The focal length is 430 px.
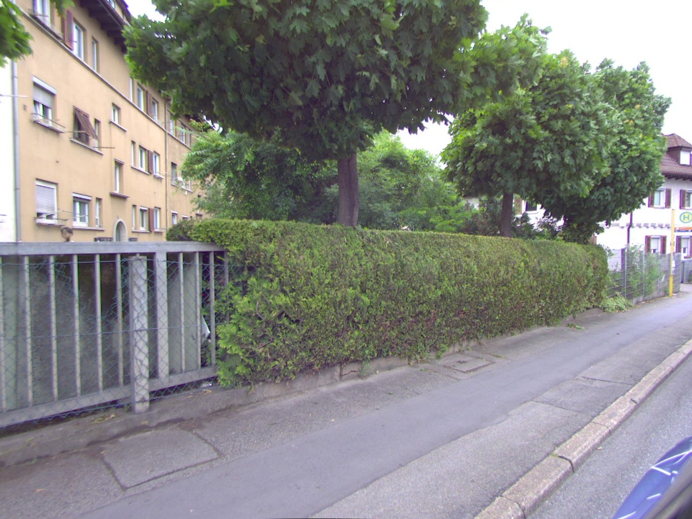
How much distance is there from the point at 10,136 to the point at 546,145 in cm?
1307

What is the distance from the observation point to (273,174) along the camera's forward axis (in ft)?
41.6

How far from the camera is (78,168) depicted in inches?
584

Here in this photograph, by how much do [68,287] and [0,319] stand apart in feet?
1.43

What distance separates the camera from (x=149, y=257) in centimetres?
327

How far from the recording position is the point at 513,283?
6988mm

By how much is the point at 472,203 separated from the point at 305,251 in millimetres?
10979

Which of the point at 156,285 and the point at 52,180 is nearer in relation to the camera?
the point at 156,285

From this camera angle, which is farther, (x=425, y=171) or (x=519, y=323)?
(x=425, y=171)

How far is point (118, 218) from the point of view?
1793 cm

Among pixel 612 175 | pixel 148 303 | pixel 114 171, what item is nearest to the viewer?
pixel 148 303

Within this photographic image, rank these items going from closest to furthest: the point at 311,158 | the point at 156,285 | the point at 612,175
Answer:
1. the point at 156,285
2. the point at 311,158
3. the point at 612,175

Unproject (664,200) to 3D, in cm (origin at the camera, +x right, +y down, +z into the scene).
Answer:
(1995, -360, 2817)

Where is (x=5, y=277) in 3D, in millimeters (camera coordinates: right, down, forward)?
(-2175, 114, 2621)

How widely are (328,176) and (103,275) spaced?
971 centimetres

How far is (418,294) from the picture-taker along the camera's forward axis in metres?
5.20

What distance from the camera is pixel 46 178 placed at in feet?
42.0

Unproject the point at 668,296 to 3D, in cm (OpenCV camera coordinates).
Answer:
(1168, 130, 1634)

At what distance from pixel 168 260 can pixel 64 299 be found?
0.78 metres

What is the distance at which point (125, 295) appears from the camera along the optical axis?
3.13m

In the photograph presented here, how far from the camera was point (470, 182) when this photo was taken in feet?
26.5

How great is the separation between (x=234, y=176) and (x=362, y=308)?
855cm

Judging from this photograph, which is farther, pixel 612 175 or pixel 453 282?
pixel 612 175
